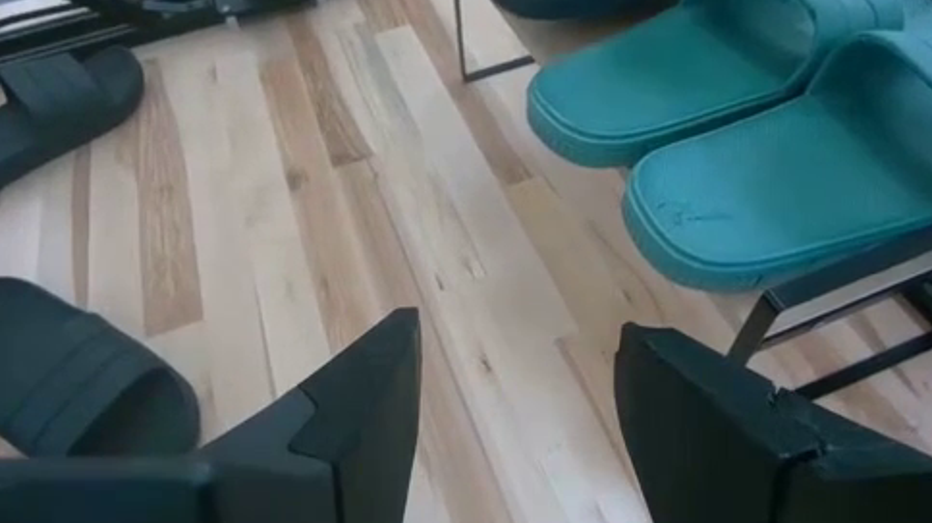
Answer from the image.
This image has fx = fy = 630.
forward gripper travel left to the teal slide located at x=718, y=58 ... 28 cm.
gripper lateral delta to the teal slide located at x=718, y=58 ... Right: 14 cm.
